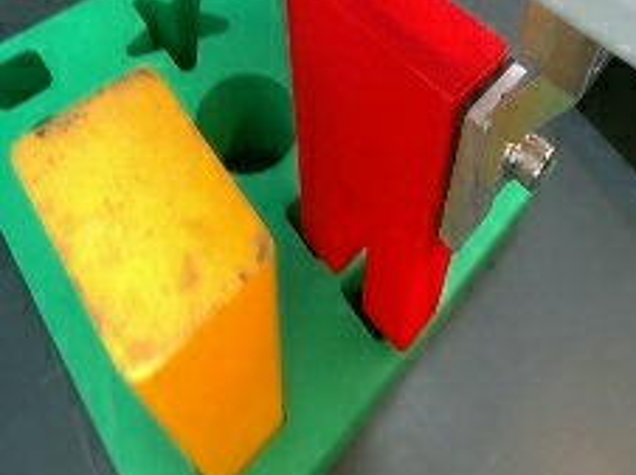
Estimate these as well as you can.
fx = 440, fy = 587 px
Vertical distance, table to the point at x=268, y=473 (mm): 49
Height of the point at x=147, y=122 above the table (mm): 152
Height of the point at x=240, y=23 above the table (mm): 50
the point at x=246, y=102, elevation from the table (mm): 34
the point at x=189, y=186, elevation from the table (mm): 152
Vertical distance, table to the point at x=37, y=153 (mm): 151
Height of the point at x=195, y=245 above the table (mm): 152
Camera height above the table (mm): 226
